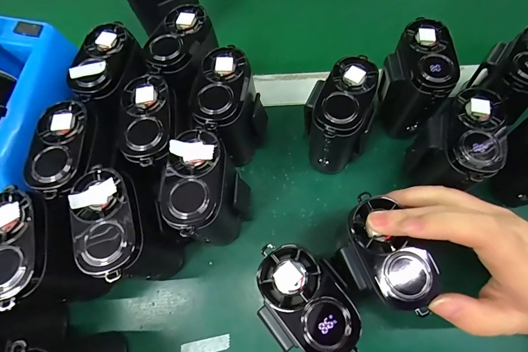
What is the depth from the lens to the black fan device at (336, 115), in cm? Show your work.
Edges: (345, 57), (331, 174)
Actual size across the view ~ 10.0 cm
Size in the image = sqrt((345 - 331)**2 + (174 - 57)**2) = 118 px
Focal length ~ 290 px
Distance from the camera = focal length * actual size / size in the image = 290 * 10.0 / 118 = 24.6 cm
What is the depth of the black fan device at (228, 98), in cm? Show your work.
Edges: (208, 53), (246, 163)
Actual size across the view ~ 10.1 cm
Size in the image = sqrt((246 - 208)**2 + (163 - 53)**2) = 116 px
Distance from the camera = focal length * actual size / size in the image = 290 * 10.1 / 116 = 25.2 cm
